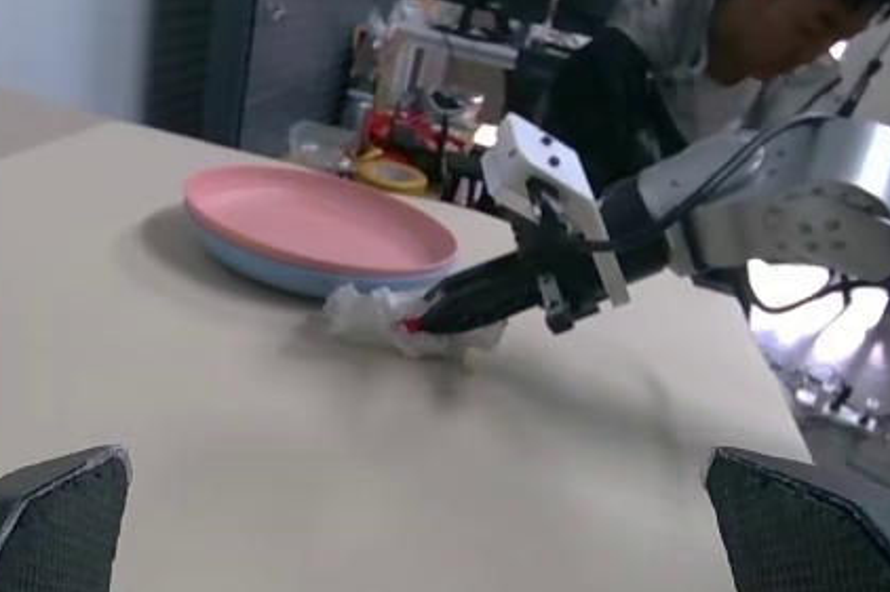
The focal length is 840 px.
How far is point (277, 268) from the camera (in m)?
0.508
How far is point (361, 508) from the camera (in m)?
0.346
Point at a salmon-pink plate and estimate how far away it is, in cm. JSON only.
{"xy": [300, 218], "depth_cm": 64.2}
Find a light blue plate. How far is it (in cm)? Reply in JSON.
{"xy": [285, 277], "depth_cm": 51.1}
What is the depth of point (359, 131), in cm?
146.9
